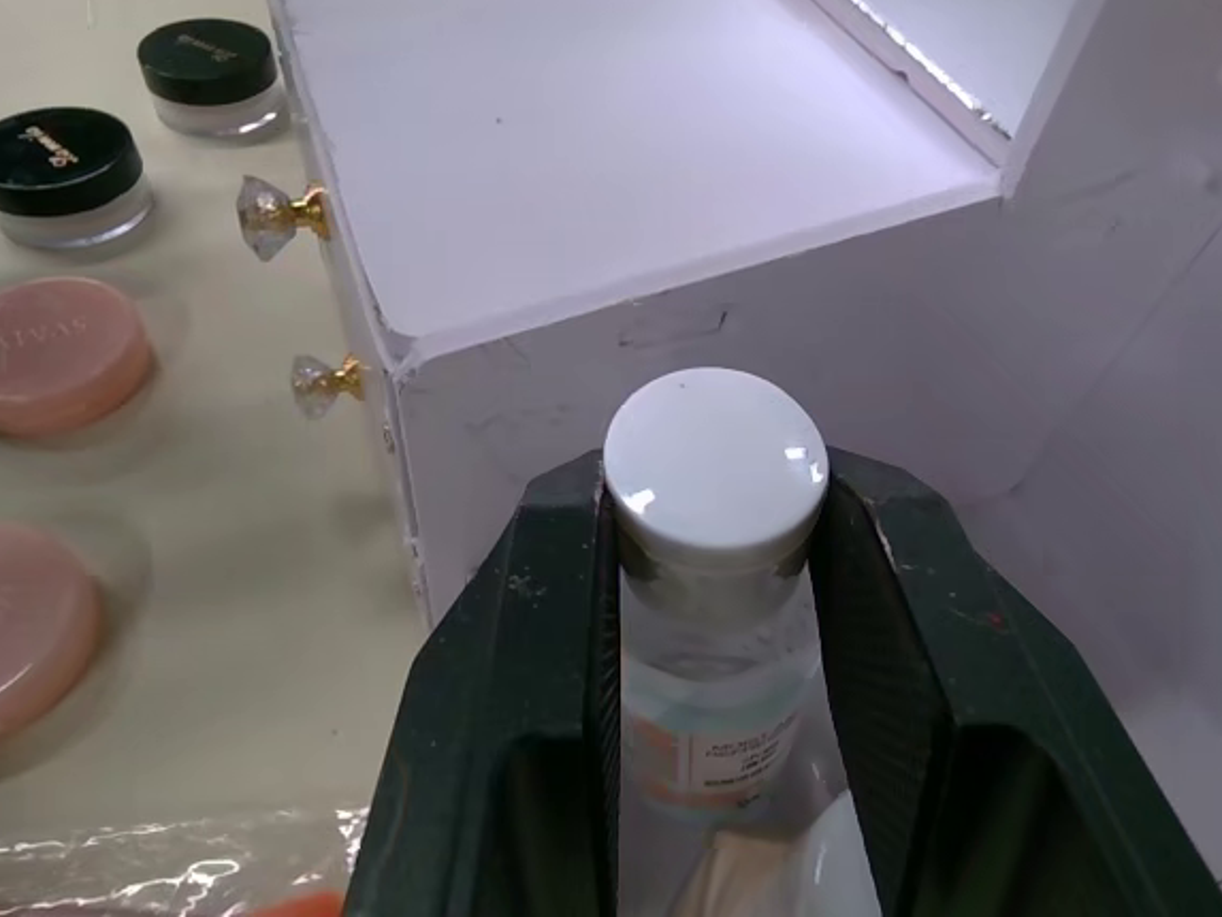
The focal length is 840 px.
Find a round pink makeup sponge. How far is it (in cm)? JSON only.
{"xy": [24, 598], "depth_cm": 20.4}
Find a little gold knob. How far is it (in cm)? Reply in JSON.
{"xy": [271, 214], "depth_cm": 17.9}
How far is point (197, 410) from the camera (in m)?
0.254
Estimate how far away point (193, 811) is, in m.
0.184
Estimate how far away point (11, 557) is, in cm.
20.9
